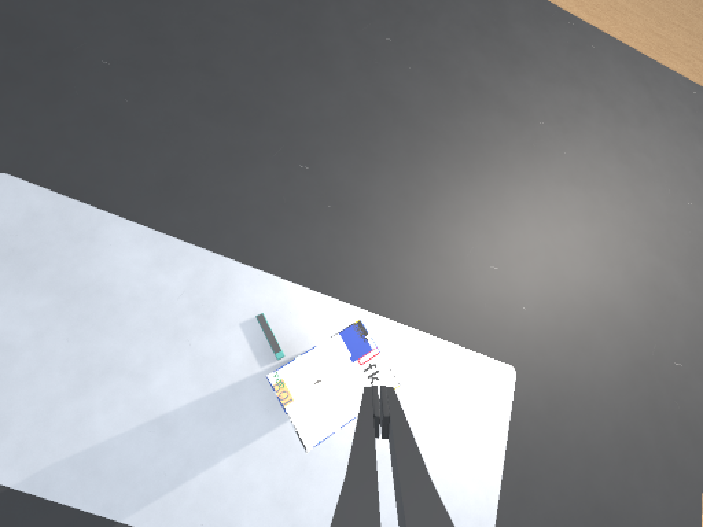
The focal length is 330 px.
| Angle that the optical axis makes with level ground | 69° |
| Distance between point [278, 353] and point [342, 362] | 16 cm |
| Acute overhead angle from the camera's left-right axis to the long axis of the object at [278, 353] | 60° |
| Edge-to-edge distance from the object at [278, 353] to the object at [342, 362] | 1 cm |
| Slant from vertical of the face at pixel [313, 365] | 90° |
